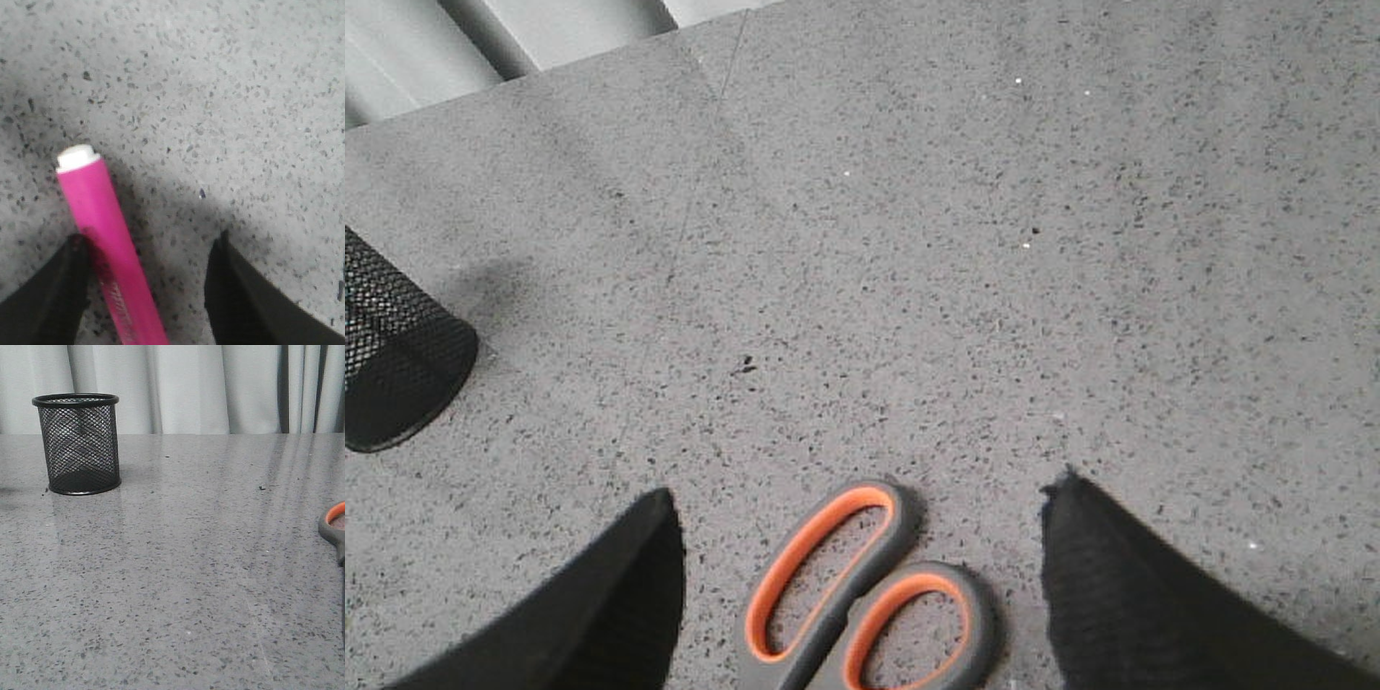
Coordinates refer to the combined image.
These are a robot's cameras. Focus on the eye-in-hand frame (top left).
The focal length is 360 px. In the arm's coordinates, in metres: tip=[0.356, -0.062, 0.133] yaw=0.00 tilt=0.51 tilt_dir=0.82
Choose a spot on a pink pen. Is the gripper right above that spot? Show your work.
Pink pen: pixel (107, 234)
Spot straight below the gripper: (139, 258)
Offset right in the picture ≈ -0.011 m
Offset up in the picture ≈ 0.009 m
Picture right, in the arm's axes = (cos(yaw), sin(yaw)) = (cos(0.00), sin(0.00)) = (1.000, 0.000)
Picture up, in the arm's axes = (-sin(yaw), cos(yaw)) = (0.000, 1.000)
Move = offset right × picture right + offset up × picture up = -0.011 × (1.000, 0.000) + 0.009 × (0.000, 1.000) = (-0.011, 0.009) m
Goal = tip + move = (0.356, -0.062) + (-0.011, 0.009) = (0.345, -0.053) m
Length of the move = √((-0.011)² + 0.009²) = 0.014 m
Lined up (within 0.02 m)? 0.014 < 0.02, so yes
